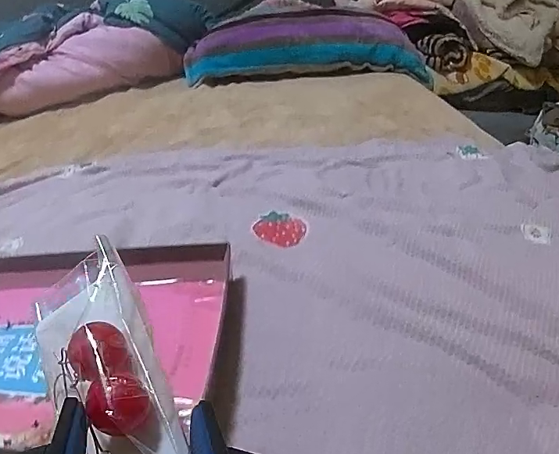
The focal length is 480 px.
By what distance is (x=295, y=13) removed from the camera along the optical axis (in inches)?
47.74

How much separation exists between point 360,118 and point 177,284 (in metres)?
0.559

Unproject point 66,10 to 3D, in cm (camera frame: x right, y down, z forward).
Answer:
(-63.7, -73.9, 135.8)

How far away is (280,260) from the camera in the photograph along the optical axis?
446 mm

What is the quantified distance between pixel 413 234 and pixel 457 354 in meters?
0.169

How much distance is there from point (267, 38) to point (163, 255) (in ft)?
2.959

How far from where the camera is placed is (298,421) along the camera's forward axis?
0.938 ft

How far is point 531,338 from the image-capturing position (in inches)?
13.16

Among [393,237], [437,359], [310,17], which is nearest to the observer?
[437,359]

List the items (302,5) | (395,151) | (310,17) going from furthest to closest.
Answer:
1. (302,5)
2. (310,17)
3. (395,151)

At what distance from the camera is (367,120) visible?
846 mm

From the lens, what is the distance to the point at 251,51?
1168 mm

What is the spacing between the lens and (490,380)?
30.4cm

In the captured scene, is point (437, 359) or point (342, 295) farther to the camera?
point (342, 295)

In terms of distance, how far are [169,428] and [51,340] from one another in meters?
0.054

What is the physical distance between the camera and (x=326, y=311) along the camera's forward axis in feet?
1.247

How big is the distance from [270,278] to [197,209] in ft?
0.551

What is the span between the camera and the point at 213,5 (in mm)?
1870

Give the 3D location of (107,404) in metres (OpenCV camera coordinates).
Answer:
(-0.044, 0.046, 0.113)

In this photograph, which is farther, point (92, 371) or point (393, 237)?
point (393, 237)

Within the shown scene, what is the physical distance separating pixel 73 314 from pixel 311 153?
57.6 cm

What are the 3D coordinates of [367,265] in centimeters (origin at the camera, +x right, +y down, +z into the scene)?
(8.0, 3.2, 43.2)

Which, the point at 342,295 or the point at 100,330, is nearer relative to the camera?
the point at 100,330
